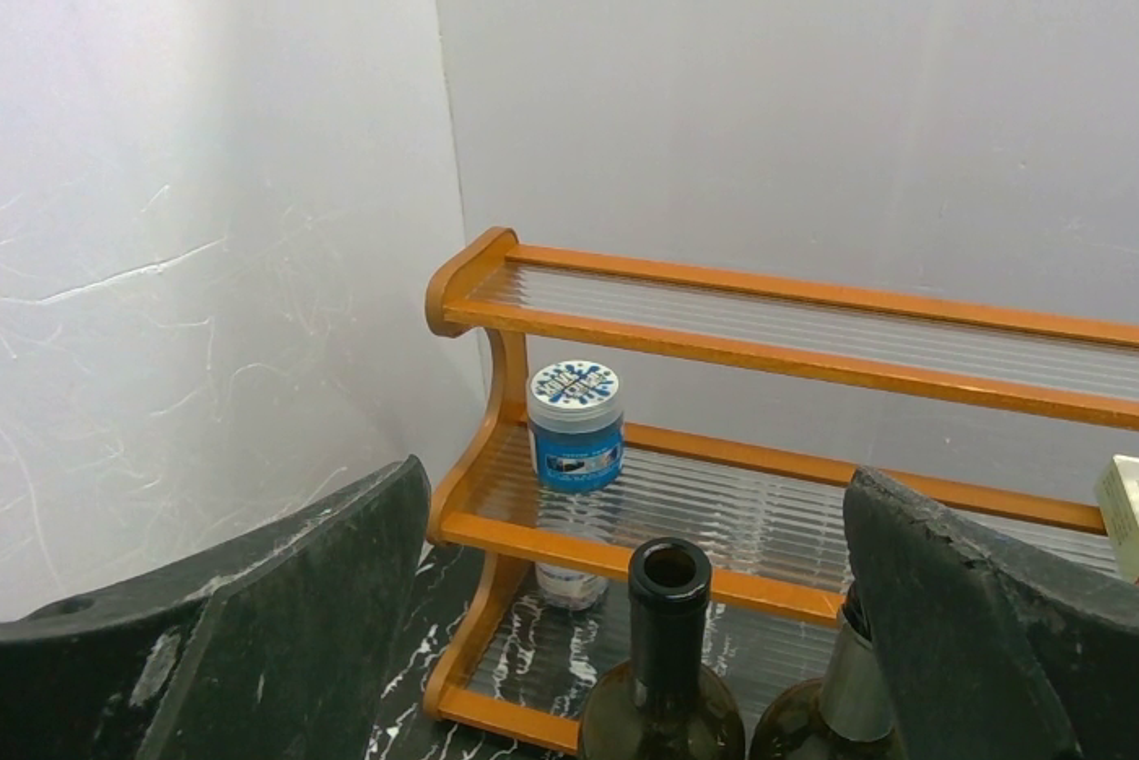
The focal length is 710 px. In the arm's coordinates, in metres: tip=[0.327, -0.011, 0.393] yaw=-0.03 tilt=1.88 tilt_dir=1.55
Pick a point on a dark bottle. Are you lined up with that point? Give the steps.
Dark bottle: pixel (661, 731)
Going straight down, the gripper lands at: (624, 664)
Offset right in the image ≈ 0.016 m
Offset up in the image ≈ 0.045 m (measured in the arm's xy plane; from this camera angle, the point appears below the landing spot)
Image right, in the arm's axes = (cos(yaw), sin(yaw)) = (cos(-0.03), sin(-0.03)) = (1.000, -0.030)
Image up, in the arm's axes = (-sin(yaw), cos(yaw)) = (0.030, 1.000)
Move = offset right × image right + offset up × image up = 0.016 × (1.000, -0.030) + 0.045 × (0.030, 1.000) = (0.017, 0.045) m
Goal = tip + move = (0.327, -0.011) + (0.017, 0.045) = (0.344, 0.034) m
Distance to move = √(0.017² + 0.045²) = 0.048 m
Lined up (within 0.02 m)? 0.048 ≥ 0.02, so no
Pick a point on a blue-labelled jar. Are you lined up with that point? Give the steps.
Blue-labelled jar: pixel (575, 386)
Going straight down, the gripper lands at: (624, 664)
Offset right in the image ≈ -0.035 m
Offset up in the image ≈ 0.276 m
Image right, in the arm's axes = (cos(yaw), sin(yaw)) = (cos(-0.03), sin(-0.03)) = (1.000, -0.030)
Image up, in the arm's axes = (-sin(yaw), cos(yaw)) = (0.030, 1.000)
Move = offset right × image right + offset up × image up = -0.035 × (1.000, -0.030) + 0.276 × (0.030, 1.000) = (-0.027, 0.277) m
Goal = tip + move = (0.327, -0.011) + (-0.027, 0.277) = (0.300, 0.266) m
Distance to move = √((-0.027)² + 0.277²) = 0.278 m
Lined up (within 0.02 m)? 0.278 ≥ 0.02, so no
